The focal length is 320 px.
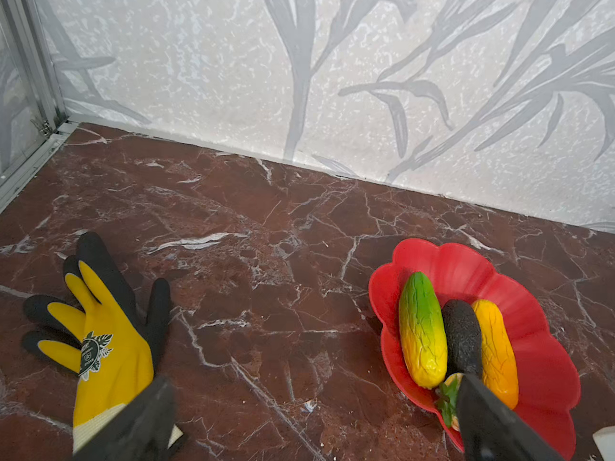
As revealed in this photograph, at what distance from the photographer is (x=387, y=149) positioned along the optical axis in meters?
0.587

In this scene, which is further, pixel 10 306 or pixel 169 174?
pixel 169 174

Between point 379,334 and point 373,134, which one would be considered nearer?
point 379,334

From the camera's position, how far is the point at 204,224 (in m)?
0.444

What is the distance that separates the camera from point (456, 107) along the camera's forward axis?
531 millimetres

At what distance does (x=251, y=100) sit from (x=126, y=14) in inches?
7.76

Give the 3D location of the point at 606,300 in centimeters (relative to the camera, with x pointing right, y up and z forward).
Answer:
(51.4, -11.2, 54.8)

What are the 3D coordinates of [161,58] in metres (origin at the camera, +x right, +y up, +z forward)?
(-0.221, 0.244, 0.480)

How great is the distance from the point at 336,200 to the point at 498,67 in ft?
1.048

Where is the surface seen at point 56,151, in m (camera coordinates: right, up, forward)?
(-0.356, 0.105, 0.459)

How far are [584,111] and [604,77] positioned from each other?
0.056 metres

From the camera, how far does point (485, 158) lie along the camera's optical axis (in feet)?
1.969

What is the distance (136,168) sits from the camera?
18.75 inches

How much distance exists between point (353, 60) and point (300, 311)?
0.355 m

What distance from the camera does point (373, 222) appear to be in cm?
52.8

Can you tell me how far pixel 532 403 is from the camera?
36.8 centimetres

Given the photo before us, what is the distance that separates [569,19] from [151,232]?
63.9 cm

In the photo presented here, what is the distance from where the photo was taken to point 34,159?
1.505ft

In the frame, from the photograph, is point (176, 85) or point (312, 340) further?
point (176, 85)

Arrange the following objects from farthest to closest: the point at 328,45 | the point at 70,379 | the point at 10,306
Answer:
the point at 328,45
the point at 10,306
the point at 70,379

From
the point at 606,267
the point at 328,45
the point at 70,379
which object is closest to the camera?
the point at 70,379

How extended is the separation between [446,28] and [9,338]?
617mm

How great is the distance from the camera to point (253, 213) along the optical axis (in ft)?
1.566
